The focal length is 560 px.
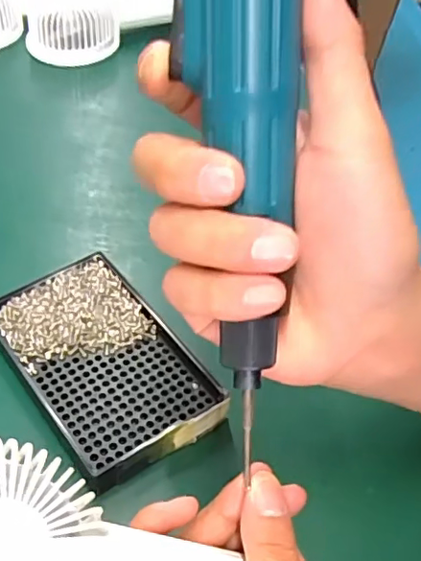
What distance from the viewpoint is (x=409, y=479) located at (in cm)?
30.8

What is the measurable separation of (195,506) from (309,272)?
4.06 inches

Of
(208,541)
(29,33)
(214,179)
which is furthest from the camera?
(29,33)

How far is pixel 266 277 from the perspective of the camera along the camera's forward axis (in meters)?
0.19

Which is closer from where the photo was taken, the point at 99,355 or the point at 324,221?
the point at 324,221

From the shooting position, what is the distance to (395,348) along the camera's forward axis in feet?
0.71

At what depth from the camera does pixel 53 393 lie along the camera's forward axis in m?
0.31

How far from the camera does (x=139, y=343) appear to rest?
0.34m

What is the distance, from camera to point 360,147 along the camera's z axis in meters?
0.20

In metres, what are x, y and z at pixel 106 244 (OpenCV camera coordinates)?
(-0.076, -0.025, 0.411)

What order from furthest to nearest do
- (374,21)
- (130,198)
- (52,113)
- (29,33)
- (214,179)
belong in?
(374,21), (29,33), (52,113), (130,198), (214,179)

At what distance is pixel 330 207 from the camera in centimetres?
20.1

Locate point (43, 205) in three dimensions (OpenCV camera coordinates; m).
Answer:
(-0.128, -0.055, 0.432)

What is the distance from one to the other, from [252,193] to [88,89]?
1.283 ft

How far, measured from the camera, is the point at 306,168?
0.673 feet

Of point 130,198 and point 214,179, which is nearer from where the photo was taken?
point 214,179

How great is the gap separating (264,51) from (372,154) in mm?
47

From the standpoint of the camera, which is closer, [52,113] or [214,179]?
[214,179]

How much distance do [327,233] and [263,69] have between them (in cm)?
5.6

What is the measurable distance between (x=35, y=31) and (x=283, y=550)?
534 mm

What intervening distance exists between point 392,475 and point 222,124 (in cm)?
21.5

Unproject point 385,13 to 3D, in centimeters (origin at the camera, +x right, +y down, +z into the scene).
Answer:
(43.1, -65.5, 168.1)

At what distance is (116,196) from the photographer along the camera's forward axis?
44.7 cm
